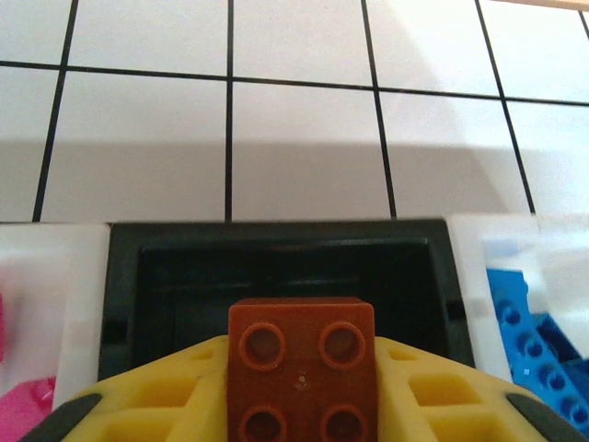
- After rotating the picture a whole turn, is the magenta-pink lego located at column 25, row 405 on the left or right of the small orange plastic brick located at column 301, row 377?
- Left
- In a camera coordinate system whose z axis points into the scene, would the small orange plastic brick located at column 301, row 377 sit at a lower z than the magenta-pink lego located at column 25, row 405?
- Yes
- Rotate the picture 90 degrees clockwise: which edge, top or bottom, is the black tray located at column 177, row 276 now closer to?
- Top
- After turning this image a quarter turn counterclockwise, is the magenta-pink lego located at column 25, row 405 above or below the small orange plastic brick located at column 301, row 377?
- Below
